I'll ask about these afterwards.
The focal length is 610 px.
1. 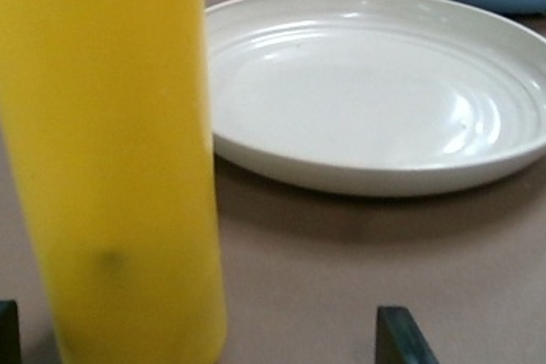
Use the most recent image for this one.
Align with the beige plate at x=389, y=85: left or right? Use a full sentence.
To bring the tool in line with the beige plate at x=389, y=85, nudge it right.
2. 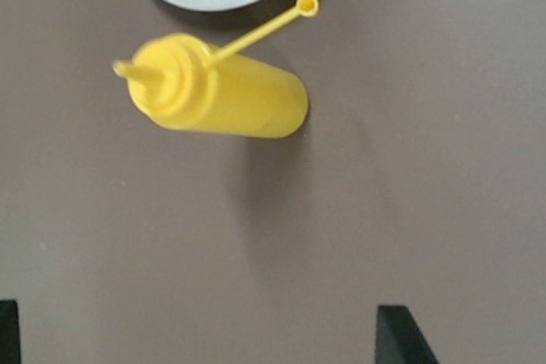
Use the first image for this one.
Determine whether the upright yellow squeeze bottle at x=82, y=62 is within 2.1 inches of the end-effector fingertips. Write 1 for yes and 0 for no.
0
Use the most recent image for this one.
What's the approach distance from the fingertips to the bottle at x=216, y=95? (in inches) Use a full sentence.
Along the tool axis, the bottle at x=216, y=95 sits beyond the tool tip by 5.4 inches.
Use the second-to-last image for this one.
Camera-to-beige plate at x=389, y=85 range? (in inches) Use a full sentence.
The beige plate at x=389, y=85 has a depth from the camera of 12.3 inches.
